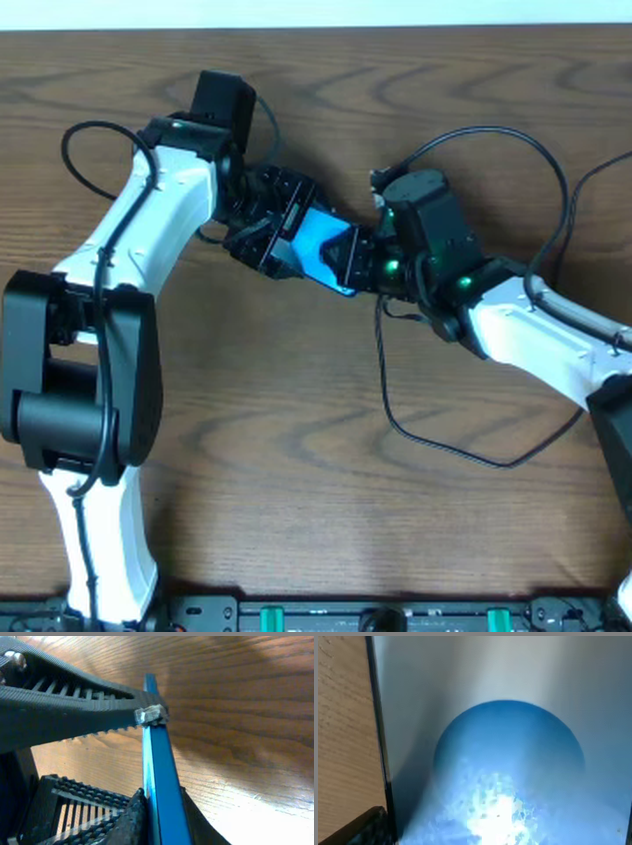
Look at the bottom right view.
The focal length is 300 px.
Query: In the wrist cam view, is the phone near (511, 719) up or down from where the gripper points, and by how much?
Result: Up 0.038 m.
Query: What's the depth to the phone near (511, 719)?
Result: 0.077 m.
